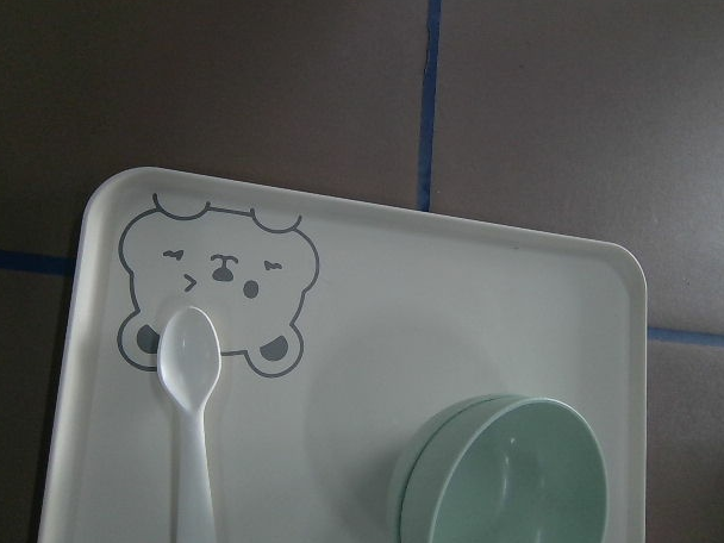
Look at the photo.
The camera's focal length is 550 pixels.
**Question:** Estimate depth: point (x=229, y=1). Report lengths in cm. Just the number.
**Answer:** 34.0

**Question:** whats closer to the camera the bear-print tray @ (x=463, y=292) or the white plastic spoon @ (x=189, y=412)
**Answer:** white plastic spoon

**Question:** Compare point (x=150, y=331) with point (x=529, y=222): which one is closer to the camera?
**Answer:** point (x=150, y=331)

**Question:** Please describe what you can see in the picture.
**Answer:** A white tray printed with an upside-down cartoon bear face holds a white spoon and pale green bowls, on a brown tiled surface with blue lines.

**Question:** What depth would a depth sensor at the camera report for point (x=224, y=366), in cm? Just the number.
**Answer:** 31.5

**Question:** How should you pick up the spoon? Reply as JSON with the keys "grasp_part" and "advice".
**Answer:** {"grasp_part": "handle", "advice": "Close gently across the narrow handle and lift straight up so the tray isn't dragged."}

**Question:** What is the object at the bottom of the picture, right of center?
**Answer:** It is a pale green bowl, which seems to be stacked with another one.

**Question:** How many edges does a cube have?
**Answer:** Twelve edges

